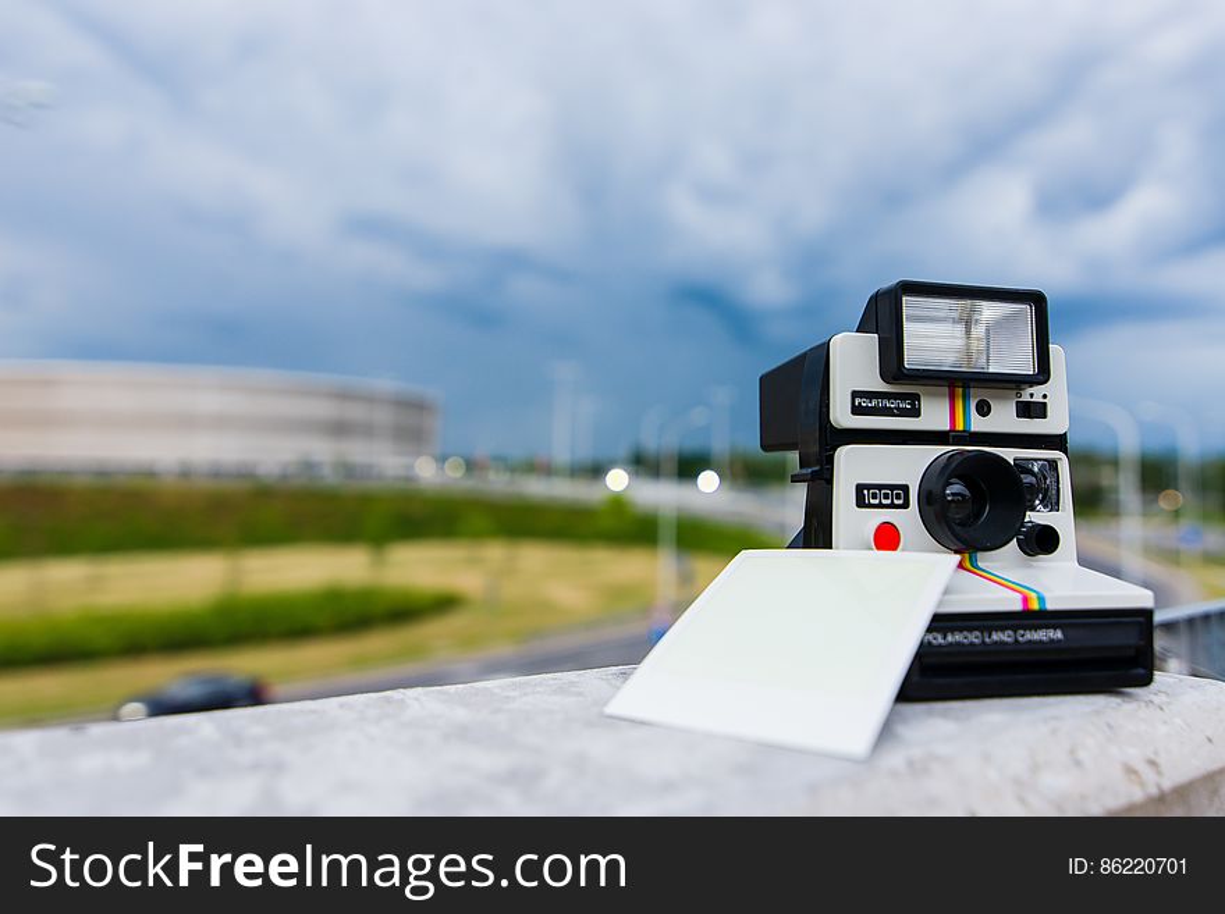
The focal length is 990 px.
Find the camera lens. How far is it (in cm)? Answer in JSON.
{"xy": [972, 501], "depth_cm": 42.2}
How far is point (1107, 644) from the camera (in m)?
0.379
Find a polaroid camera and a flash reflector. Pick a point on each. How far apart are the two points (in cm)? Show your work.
Polaroid camera: at (961, 484), depth ≈ 42.1 cm
Flash reflector: at (959, 334), depth ≈ 43.1 cm
Offset across the image ≈ 6.5 cm
Depth offset = 43.1 − 42.1 = 1.0 cm
Distance = √(offset across the image² + depth offset²) = √(6.5² + 1.0²) = 6.6 cm
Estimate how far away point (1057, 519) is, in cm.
43.2
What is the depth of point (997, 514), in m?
0.414
